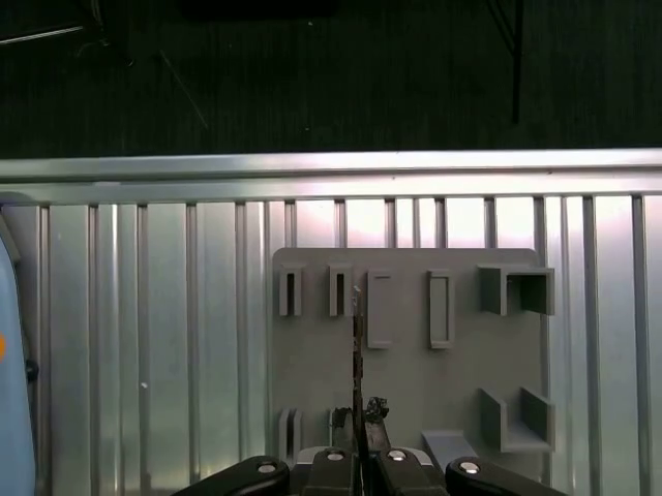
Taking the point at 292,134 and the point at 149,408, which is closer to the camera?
the point at 149,408

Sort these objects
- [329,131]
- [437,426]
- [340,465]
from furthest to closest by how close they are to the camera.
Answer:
[329,131], [437,426], [340,465]

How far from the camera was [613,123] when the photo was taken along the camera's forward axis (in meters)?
1.14

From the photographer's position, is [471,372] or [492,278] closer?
[492,278]

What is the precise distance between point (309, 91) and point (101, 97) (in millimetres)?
591

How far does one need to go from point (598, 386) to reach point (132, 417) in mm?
372

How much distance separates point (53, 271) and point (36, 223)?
0.133 ft

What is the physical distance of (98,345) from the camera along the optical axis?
323mm

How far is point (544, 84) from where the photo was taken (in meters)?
1.14

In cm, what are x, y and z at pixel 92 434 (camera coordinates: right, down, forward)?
(-19.1, 14.6, 32.4)

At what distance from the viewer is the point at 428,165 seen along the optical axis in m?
0.33

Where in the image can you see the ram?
(357,352)

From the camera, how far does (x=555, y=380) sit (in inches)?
12.64

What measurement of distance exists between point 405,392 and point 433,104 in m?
1.00

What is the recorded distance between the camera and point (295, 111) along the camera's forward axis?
113.8cm

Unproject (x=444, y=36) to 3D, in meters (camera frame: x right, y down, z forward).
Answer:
(0.319, -0.608, 1.143)

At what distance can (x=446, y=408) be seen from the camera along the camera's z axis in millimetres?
316

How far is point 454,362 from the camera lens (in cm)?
31.7
